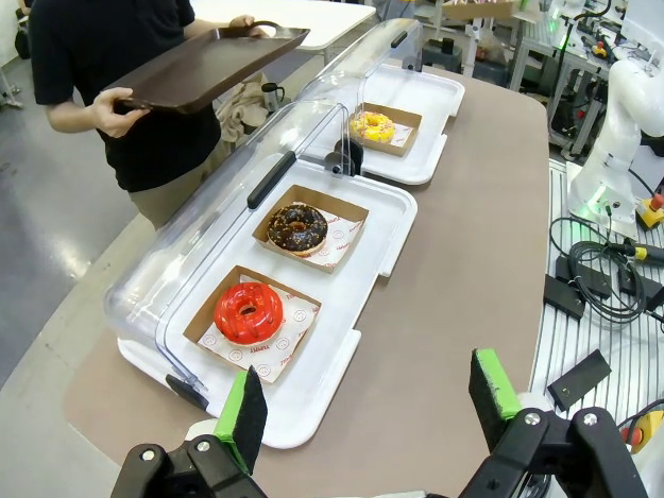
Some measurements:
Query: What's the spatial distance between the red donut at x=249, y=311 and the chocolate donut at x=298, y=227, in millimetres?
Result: Around 159 mm, point to point.
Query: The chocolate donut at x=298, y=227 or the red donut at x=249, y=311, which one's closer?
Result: The red donut is closer to the camera.
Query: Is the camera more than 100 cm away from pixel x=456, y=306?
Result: No
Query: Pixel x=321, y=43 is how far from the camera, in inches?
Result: I'd say 46.5 in.
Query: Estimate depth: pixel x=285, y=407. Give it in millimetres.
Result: It's about 442 mm away.
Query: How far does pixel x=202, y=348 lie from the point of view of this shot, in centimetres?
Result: 46.0 cm or so.
